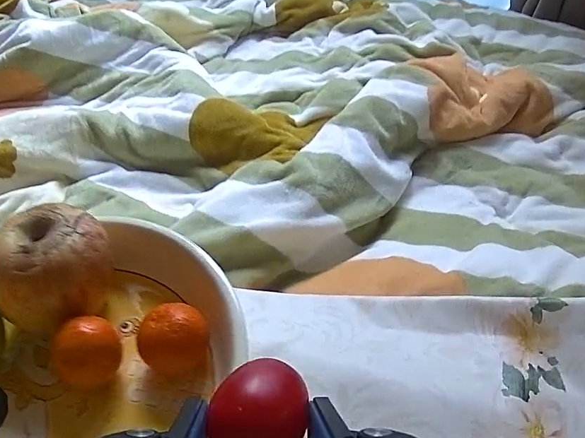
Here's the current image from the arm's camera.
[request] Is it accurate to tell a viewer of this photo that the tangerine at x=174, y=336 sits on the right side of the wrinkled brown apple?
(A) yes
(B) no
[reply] A
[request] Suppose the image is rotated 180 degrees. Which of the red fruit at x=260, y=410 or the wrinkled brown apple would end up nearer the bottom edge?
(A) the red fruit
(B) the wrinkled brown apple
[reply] B
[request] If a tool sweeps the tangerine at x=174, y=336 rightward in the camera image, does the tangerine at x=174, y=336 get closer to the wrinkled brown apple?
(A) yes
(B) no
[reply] B
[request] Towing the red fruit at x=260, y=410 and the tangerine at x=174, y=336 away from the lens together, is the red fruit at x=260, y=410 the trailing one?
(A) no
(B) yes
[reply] B
